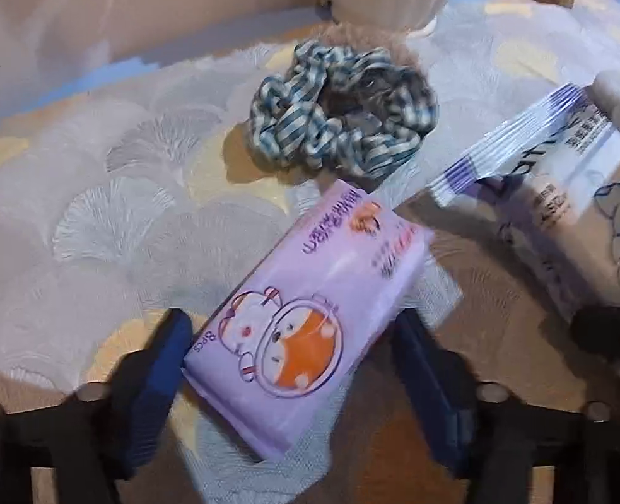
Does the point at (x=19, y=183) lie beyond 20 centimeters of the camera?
No.
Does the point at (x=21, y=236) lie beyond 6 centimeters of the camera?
Yes.
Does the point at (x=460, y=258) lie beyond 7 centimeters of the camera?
Yes.
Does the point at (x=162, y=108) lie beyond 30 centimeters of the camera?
No.
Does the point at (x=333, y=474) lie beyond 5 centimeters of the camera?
Yes.
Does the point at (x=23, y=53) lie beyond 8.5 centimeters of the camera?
Yes.
